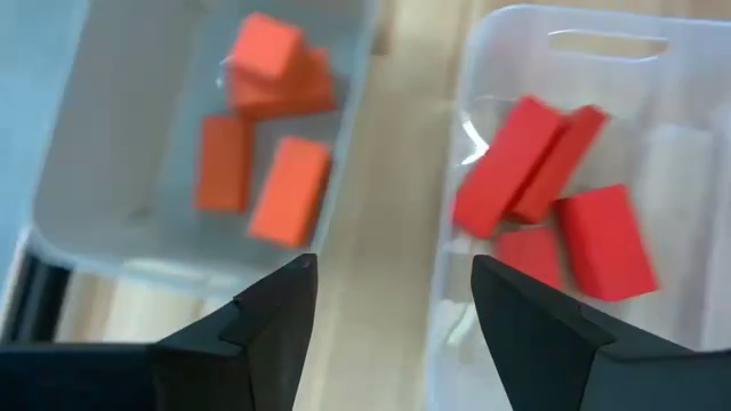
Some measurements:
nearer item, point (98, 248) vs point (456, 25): point (98, 248)
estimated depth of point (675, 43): 24.3 cm
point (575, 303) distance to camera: 7.6 cm
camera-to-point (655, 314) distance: 22.9 cm
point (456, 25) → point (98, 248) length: 25.5 cm
